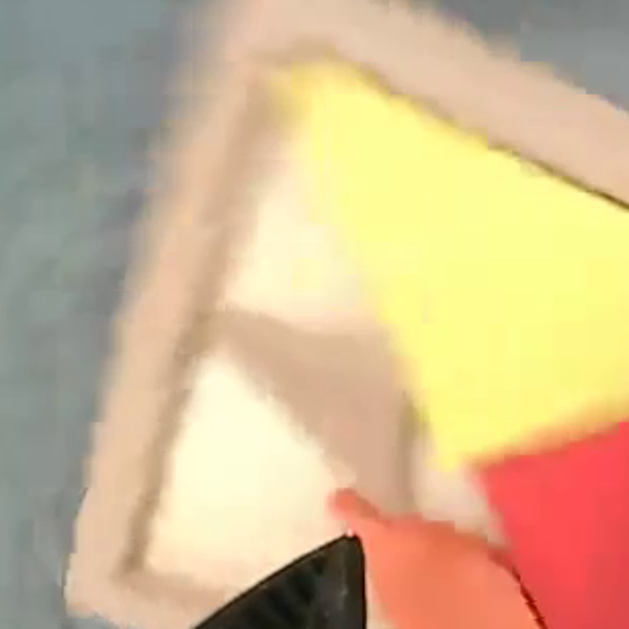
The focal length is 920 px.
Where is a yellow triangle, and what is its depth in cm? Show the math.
Position in the image: (548, 310)
Edge pixels: (469, 458), (593, 195)
Apparent size = √((593 - 469)² + (458 - 195)²) = 291 px
Actual size ≈ 4.7 cm
Distance = focal length · actual size / apparent size = 920 · 4.7 / 291 = 14.9 cm
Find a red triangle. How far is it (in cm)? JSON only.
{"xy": [623, 519], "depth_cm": 15.7}
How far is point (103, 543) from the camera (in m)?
0.177
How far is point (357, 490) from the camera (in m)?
0.169
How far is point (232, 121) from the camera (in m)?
0.136
